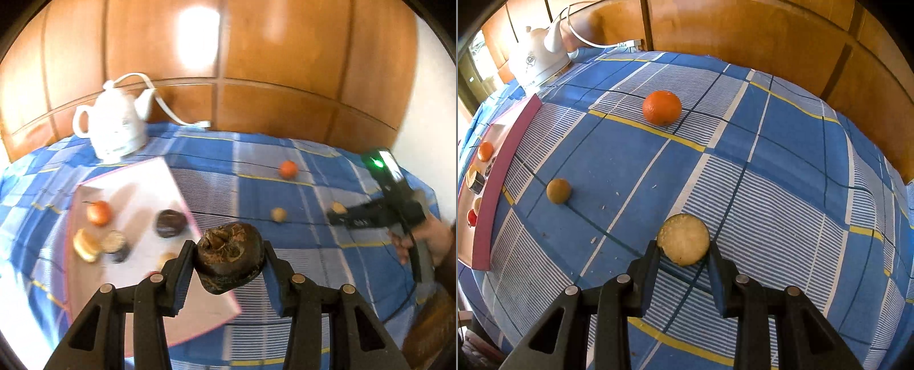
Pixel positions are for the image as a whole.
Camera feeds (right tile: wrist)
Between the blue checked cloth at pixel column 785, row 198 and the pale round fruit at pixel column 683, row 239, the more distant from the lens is the blue checked cloth.
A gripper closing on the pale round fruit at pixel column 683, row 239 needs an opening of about three centimetres.
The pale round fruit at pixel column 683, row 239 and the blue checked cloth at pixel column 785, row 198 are ten centimetres apart.
